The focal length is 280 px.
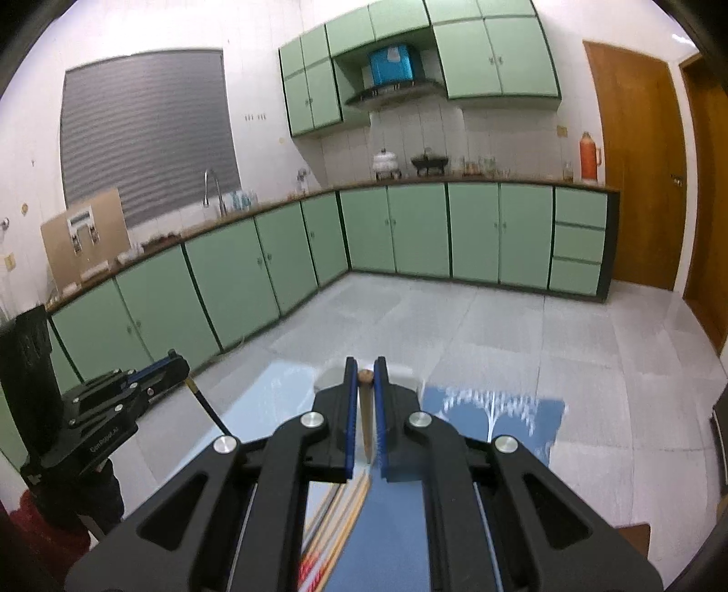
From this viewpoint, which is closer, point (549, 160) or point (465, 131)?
point (549, 160)

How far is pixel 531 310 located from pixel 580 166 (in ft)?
3.92

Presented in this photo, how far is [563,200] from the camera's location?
130.3cm

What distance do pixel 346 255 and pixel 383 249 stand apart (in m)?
0.38

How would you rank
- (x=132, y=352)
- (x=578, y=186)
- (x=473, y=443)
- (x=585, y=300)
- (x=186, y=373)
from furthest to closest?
(x=585, y=300)
(x=578, y=186)
(x=132, y=352)
(x=186, y=373)
(x=473, y=443)

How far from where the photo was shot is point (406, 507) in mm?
294

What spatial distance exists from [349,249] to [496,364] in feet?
5.33

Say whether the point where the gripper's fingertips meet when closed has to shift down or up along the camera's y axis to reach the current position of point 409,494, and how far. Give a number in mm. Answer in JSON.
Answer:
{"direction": "down", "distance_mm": 234}

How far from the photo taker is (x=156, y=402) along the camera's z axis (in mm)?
1215

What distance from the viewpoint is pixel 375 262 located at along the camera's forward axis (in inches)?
92.09

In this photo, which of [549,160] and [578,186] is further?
[549,160]

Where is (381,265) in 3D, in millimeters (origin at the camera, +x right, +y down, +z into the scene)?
(146, -275, 2323)

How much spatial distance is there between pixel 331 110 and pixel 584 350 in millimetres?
2493

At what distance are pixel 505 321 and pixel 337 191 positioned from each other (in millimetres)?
1636

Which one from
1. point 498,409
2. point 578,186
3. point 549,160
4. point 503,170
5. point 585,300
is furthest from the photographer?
point 503,170

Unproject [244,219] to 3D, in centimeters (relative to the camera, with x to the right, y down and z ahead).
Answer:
(-72.5, -47.3, 152.7)

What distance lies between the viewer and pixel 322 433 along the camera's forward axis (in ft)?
0.24

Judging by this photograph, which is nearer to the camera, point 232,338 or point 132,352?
point 132,352

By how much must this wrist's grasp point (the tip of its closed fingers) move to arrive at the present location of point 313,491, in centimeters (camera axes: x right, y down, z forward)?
(-7.6, 24.6, 20.4)

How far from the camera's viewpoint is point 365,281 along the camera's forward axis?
7.551ft

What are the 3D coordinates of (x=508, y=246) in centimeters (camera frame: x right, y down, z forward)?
(95.6, -34.4, 165.1)

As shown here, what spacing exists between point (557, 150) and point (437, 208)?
1.12 meters

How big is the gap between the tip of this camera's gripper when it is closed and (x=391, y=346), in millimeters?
1365

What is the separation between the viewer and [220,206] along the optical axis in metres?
1.80

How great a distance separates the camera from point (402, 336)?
1.54 m

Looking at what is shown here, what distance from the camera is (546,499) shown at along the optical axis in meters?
0.04

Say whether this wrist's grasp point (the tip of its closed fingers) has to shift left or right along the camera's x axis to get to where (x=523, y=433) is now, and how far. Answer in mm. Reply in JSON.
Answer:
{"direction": "right", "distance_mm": 252}
